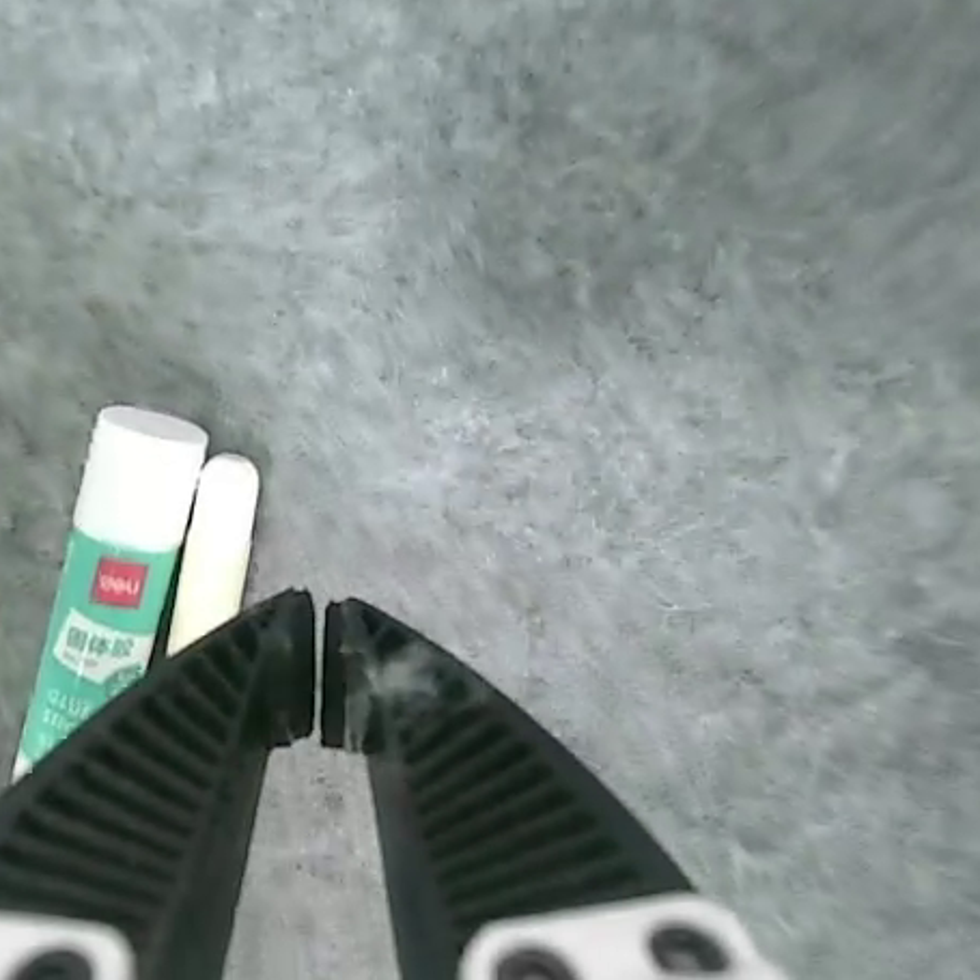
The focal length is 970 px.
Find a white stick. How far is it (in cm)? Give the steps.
Position in the image: (210, 552)
Edge pixels: (183, 550), (249, 562)
Span in the image = sqrt((249 - 183)**2 + (562 - 550)**2) = 67 px
True span ~ 1.2 cm
Depth = focal length * true span / span in the image = 970 * 1.2 / 67 = 17.4 cm
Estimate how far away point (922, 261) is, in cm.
16.5
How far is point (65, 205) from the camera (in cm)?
18.1
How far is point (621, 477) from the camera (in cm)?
17.7
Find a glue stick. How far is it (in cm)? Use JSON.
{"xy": [115, 576], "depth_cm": 17.7}
